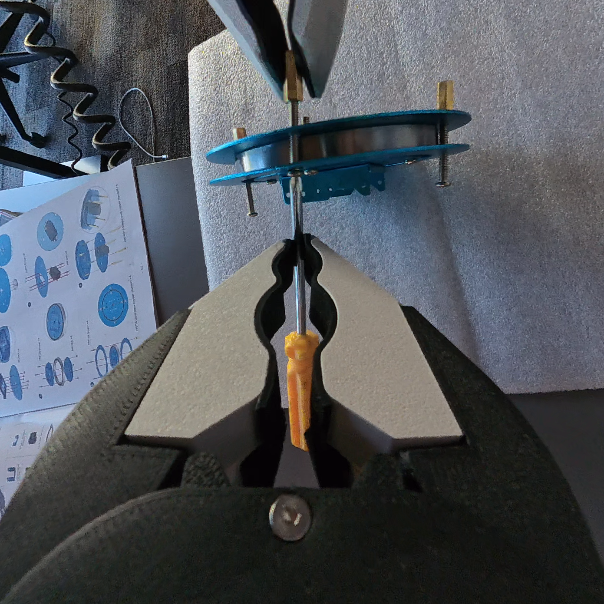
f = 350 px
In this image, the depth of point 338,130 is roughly 0.11 m.
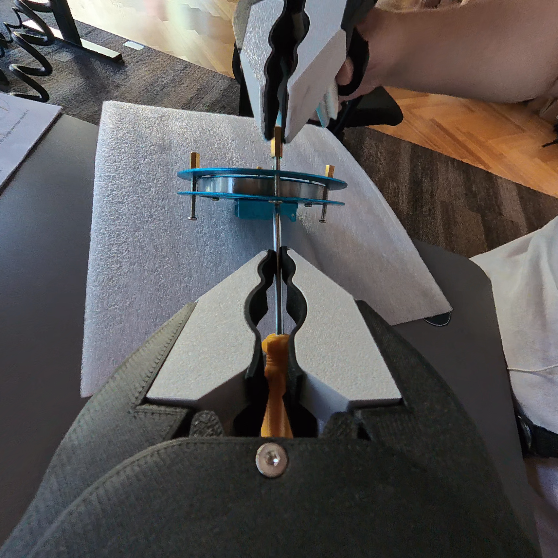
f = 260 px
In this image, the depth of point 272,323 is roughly 0.19 m.
